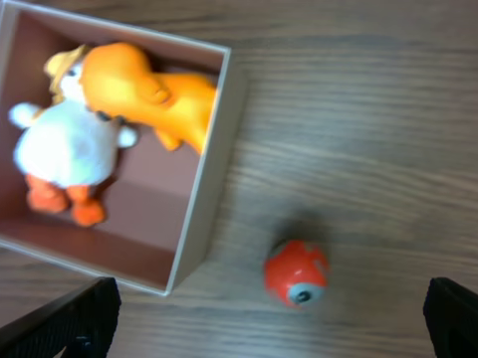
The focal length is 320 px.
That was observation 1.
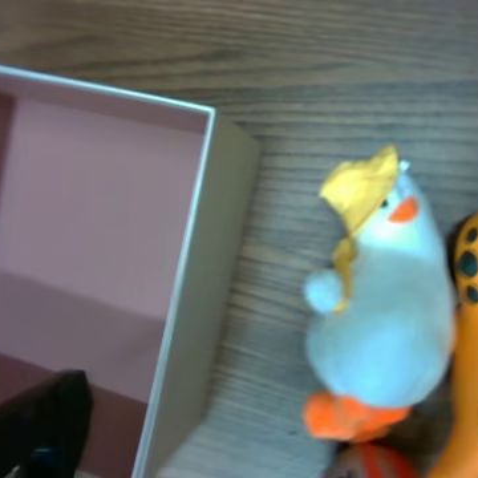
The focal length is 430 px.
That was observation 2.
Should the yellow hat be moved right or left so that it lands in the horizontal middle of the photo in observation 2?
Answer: left
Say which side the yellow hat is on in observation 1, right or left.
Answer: left
